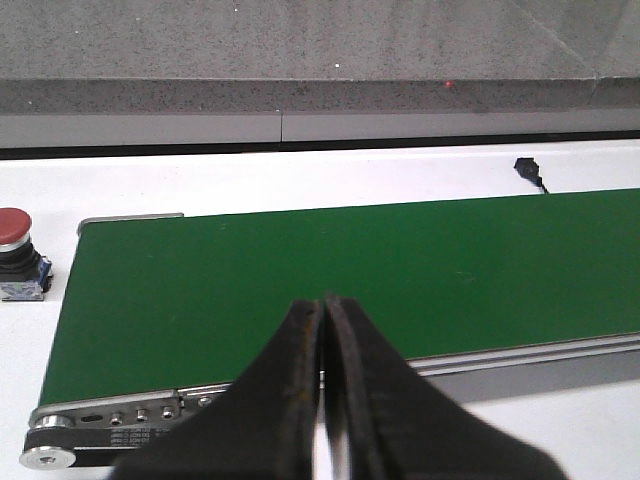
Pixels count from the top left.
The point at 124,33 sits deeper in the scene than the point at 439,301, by 21.5cm.
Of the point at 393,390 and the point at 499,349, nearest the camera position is the point at 393,390.
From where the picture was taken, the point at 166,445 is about 5.9cm away.
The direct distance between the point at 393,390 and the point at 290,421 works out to 1.8cm.
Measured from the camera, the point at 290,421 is 6.5cm away.
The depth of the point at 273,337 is 9.5cm.
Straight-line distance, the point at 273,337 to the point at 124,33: 57.4cm.
